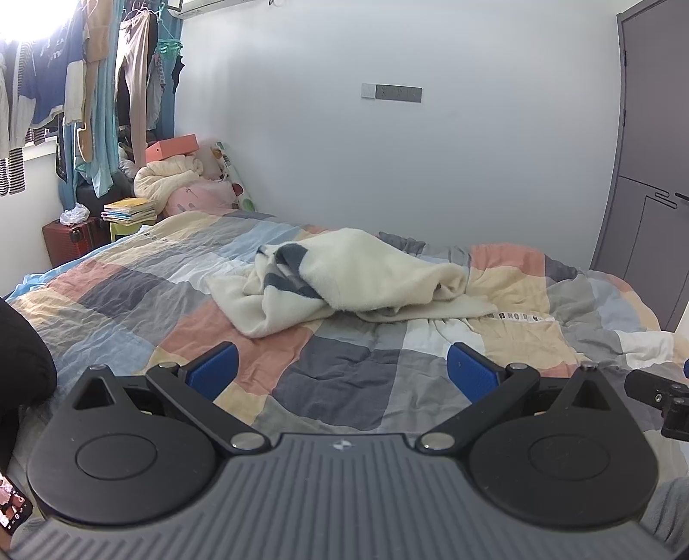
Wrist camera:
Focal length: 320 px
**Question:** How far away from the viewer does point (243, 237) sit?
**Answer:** 3.4 feet

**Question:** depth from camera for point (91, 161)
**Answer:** 4.4 feet

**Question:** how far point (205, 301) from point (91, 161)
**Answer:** 4.8 feet

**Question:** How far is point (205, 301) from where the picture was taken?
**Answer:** 2.2 feet

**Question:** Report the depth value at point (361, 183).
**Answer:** 6.7 feet

